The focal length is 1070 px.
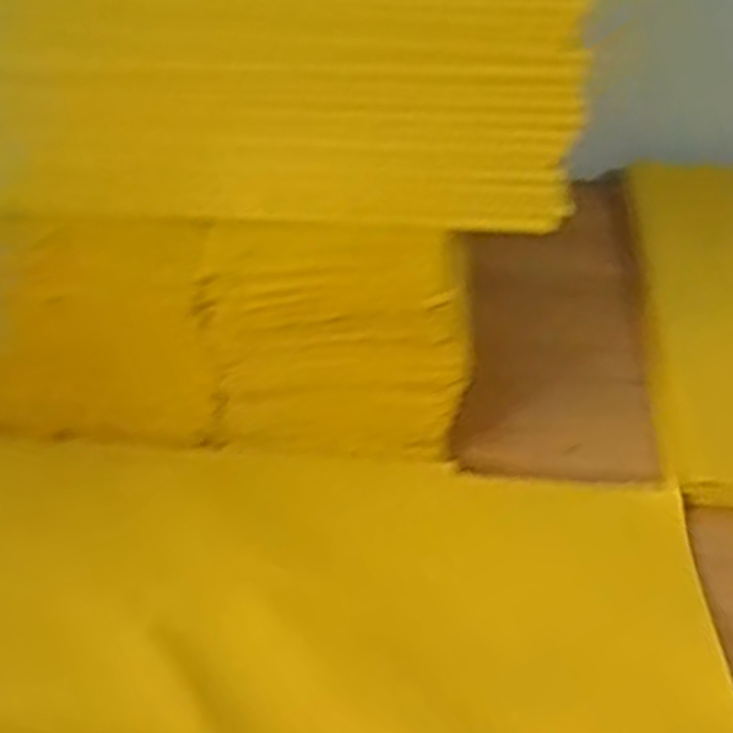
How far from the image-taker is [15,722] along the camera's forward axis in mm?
433

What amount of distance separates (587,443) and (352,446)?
0.437 ft

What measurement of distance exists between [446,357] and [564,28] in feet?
0.528

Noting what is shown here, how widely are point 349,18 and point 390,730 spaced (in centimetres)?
31.5

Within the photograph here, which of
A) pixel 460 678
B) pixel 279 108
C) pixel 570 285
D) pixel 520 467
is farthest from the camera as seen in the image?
pixel 570 285

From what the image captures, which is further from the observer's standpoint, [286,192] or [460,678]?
[286,192]

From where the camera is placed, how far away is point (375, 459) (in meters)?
0.562

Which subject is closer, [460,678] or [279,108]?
[460,678]

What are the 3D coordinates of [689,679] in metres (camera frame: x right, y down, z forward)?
(0.140, 0.136, 0.455)

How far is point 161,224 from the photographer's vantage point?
1.721ft

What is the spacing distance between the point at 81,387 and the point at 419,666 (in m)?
0.228

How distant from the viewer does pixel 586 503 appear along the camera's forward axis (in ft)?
1.778

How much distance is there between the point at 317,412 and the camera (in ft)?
1.842

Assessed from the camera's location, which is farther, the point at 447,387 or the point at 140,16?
the point at 447,387

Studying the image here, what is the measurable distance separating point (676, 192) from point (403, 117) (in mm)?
323

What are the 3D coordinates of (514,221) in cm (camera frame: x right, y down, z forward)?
(7.3, -7.1, 53.2)

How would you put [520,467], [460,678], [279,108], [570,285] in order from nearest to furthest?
1. [460,678]
2. [279,108]
3. [520,467]
4. [570,285]

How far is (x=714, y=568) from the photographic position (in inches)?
20.51

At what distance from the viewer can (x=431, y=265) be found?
52.6 cm

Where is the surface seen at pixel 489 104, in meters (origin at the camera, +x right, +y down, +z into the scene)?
(0.058, -0.122, 0.509)

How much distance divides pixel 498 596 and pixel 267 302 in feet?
0.583

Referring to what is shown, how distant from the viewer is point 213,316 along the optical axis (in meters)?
0.525

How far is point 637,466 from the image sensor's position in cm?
57.3
